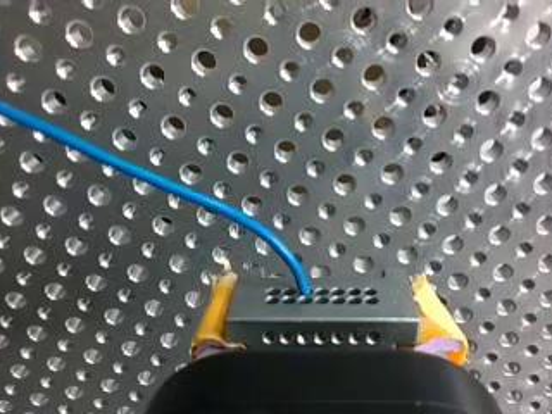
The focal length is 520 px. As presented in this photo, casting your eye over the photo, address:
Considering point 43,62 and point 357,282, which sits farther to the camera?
point 43,62

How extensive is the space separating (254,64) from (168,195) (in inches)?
2.60

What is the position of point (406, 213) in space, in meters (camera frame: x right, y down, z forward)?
(0.057, 0.003, 0.223)

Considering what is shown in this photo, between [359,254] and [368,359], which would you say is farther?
[359,254]

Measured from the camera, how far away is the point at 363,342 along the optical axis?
10.9cm

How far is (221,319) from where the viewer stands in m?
0.117

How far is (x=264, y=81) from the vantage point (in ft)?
0.649

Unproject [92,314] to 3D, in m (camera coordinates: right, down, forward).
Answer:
(-0.086, 0.051, 0.251)

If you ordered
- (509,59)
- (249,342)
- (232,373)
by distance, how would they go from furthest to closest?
1. (509,59)
2. (249,342)
3. (232,373)

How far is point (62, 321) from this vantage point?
10.01 inches

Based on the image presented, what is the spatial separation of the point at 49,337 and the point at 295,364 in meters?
0.214

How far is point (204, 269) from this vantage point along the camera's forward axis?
23.7 centimetres

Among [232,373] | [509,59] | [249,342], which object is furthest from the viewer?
[509,59]

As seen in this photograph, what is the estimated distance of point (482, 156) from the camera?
0.682ft

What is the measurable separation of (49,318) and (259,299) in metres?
0.174

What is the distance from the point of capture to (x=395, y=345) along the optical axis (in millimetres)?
108

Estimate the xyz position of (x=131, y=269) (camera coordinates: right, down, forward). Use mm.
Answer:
(-65, 29, 241)

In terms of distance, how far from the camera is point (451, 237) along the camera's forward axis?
22.8cm

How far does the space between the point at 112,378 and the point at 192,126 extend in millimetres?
143

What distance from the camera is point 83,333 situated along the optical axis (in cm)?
25.7

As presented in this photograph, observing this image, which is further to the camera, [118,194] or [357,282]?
[118,194]

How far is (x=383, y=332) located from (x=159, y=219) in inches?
5.75

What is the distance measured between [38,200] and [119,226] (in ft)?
0.111
